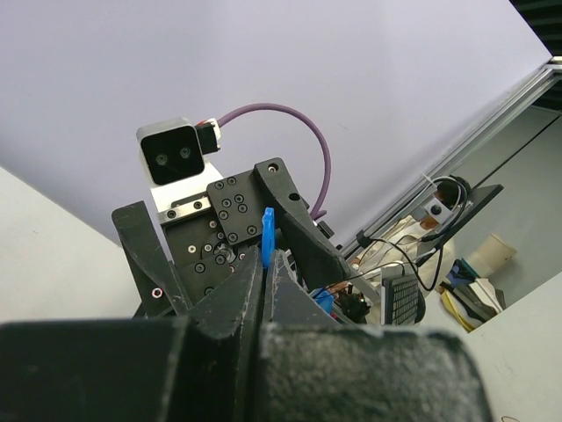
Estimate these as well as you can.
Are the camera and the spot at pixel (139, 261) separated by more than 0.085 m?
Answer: Yes.
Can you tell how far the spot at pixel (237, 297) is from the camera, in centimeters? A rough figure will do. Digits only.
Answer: 9
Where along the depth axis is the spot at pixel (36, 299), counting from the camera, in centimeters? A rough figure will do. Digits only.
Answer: 58
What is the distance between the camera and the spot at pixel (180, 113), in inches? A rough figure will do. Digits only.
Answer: 29
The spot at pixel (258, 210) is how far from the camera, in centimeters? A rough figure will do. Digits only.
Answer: 25
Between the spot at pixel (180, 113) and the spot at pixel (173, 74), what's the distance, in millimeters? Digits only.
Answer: 80
